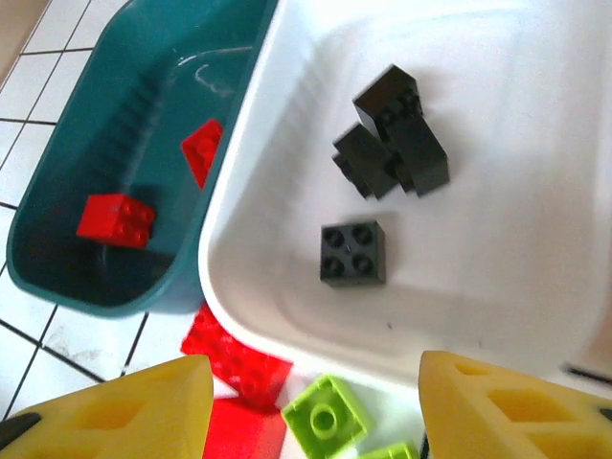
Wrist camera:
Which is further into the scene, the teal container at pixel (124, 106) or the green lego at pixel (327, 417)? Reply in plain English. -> Between the teal container at pixel (124, 106) and the green lego at pixel (327, 417), the one lying at greater depth is the teal container.
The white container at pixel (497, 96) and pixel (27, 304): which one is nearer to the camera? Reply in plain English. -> Weighing the white container at pixel (497, 96) against pixel (27, 304) for camera distance, the nearer is the white container at pixel (497, 96).
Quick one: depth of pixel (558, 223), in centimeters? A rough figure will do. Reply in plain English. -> The distance between the lens and pixel (558, 223) is 18 cm.
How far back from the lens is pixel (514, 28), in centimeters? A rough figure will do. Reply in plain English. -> In camera coordinates, pixel (514, 28) has a depth of 22 cm.
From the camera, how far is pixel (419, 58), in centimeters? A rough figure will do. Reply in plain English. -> From the lens, pixel (419, 58) is about 25 cm away.
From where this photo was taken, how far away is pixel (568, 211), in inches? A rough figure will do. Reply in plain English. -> From the lens, pixel (568, 211) is about 7 in away.
